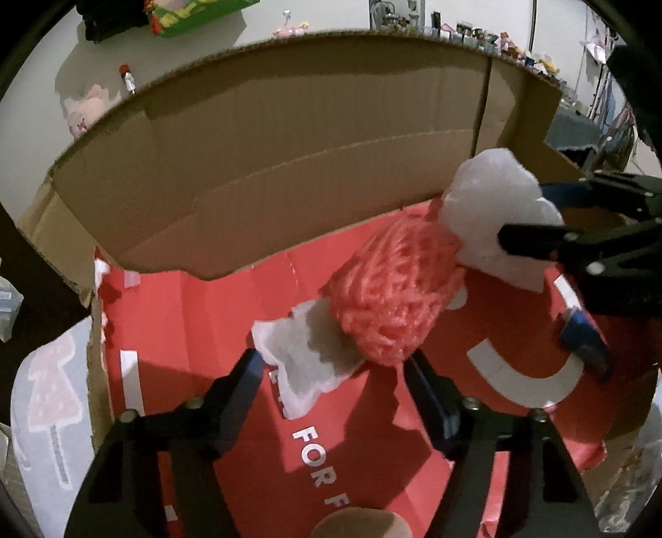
depth from camera for the coral knit at (x=389, y=298)
In centimetres, please. No need to be exact. 10 centimetres or so.
what is distance between the coral knit at (x=389, y=298) and the white pouf at (x=492, y=207)
In centimetres, please. No need to be exact. Roughly 9 centimetres.
the depth at the white pouf at (x=492, y=207)? In centimetres, please. No need to be exact. Roughly 12 centimetres.
Tell me how far into the scene the point at (x=392, y=104) sits, measured from the camera. In centimetres, please. No need to be exact. About 12 centimetres.
How far off is the point at (x=201, y=322) from whoever took this picture? In centimetres, please. No need to be exact. Roughly 14 centimetres from the viewpoint.
the depth at the point at (x=362, y=94)? In centimetres, please. No need to be exact. Looks like 11 centimetres.
distance from camera to the point at (x=420, y=95)? In centimetres, please. No need to be exact. About 12 centimetres.
Compute the depth of the point at (x=364, y=264) in camera coordinates. In centimetres, please. No need to be exact. Roughly 11 centimetres from the viewpoint.
